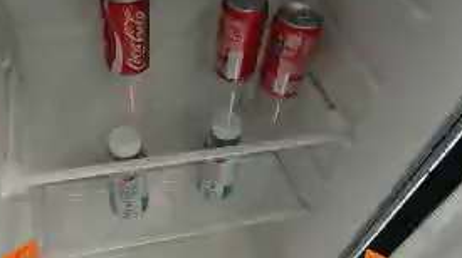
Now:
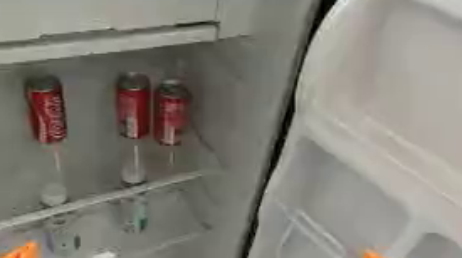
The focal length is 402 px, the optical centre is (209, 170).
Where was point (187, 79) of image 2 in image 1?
[319, 4]
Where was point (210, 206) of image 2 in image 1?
[317, 181]
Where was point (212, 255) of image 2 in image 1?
[306, 240]
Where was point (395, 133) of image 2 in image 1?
out of view
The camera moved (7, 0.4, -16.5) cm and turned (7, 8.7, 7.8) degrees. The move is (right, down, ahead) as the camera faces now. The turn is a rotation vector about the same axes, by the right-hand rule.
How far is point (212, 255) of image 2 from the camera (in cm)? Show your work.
Same point in image 1: (306, 240)
Lens distortion: small
Without the rotation = (306, 240) rotated by (-7, -8.7, -7.8) degrees = (257, 279)
Parallax in x = 257 - 212 = 45 px
Pixels from centre = 257 - 209 = 48 px
Depth = (focal length × move right - pixels from centre × move ahead) / parallax = (402 × 7 - 48 × (-16.5)) / 45 = (2814 - (-792)) / 45 = 3606 / 45 = 80.1 cm
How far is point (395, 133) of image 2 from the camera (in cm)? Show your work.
Same point in image 1: out of view, so can't triangulate
Estimated depth ≈ 39.4 cm
